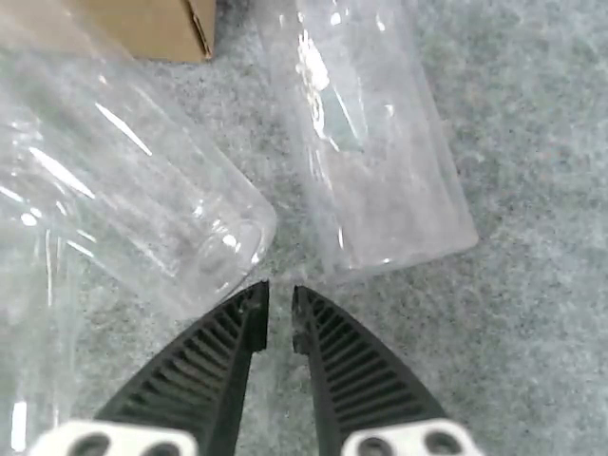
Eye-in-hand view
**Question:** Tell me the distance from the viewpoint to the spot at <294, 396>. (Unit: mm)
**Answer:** 142 mm

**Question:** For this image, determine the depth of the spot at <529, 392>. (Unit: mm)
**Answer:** 145 mm

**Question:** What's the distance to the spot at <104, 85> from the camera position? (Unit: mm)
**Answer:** 152 mm

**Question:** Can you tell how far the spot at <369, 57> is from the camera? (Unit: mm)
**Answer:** 151 mm

